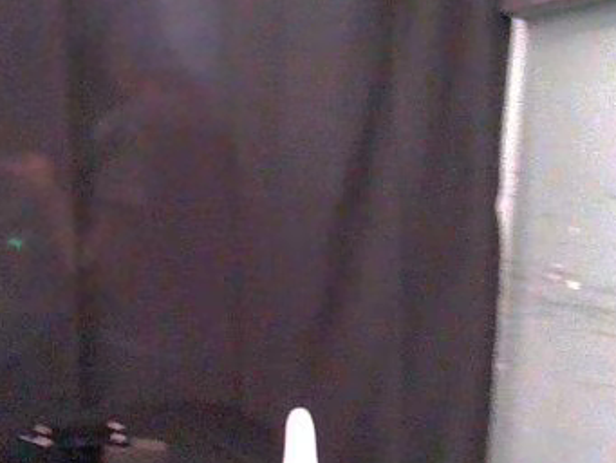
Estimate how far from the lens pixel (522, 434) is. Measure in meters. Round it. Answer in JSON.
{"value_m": 0.85}

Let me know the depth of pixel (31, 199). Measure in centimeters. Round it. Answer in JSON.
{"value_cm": 76}

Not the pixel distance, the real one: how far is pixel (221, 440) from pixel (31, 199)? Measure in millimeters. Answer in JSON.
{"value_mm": 333}

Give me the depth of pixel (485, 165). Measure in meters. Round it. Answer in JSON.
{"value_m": 0.85}

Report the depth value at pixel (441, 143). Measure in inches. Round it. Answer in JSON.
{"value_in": 34}

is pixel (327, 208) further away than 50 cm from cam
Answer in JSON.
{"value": true}

